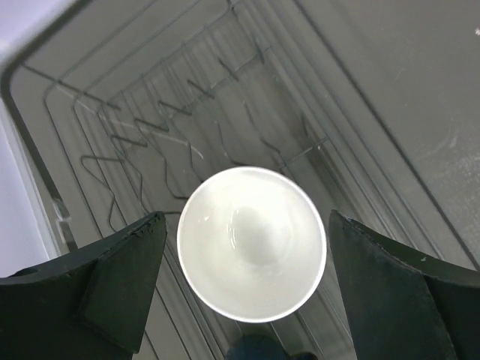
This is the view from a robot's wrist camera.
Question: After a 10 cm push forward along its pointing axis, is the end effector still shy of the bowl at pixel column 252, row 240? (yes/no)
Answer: no

